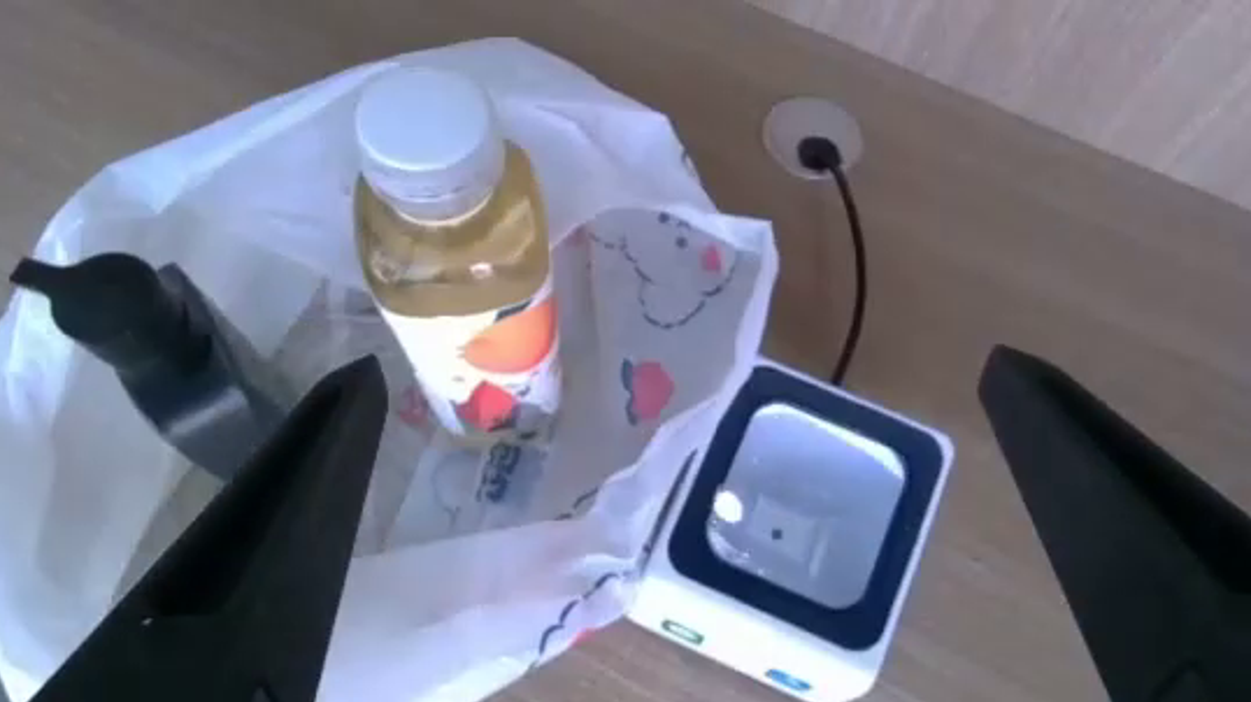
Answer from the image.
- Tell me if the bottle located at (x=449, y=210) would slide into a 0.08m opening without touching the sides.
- yes
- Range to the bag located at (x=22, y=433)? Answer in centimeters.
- That's 29.7cm.
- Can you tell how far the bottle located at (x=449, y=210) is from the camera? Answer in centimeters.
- 21.9cm from the camera.
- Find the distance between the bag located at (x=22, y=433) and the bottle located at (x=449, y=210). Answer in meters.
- Close to 0.214m.
